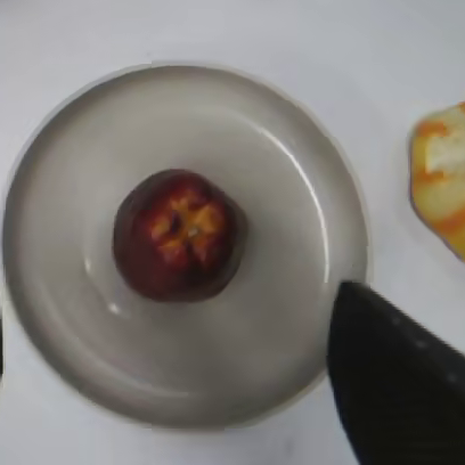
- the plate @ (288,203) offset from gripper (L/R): 3.1 in right.
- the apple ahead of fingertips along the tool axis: 5.5 in.
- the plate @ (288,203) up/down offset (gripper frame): 2.6 in down.
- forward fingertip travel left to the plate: 8.3 in.
